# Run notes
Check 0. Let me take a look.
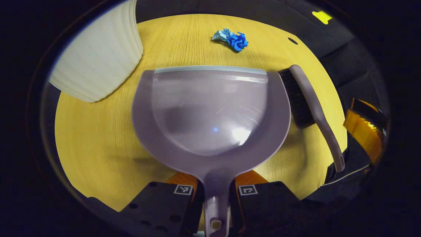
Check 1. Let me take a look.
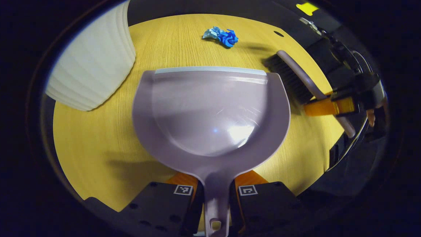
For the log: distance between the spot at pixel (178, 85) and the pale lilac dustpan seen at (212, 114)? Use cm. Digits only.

7.2

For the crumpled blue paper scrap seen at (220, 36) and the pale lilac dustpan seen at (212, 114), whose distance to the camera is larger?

crumpled blue paper scrap

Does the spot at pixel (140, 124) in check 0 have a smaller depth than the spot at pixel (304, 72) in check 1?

Yes

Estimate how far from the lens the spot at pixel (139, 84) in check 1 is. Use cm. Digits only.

14.1

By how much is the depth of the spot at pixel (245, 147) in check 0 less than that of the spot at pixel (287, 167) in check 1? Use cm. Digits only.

2.9

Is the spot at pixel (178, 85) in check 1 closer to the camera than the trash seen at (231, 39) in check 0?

Yes

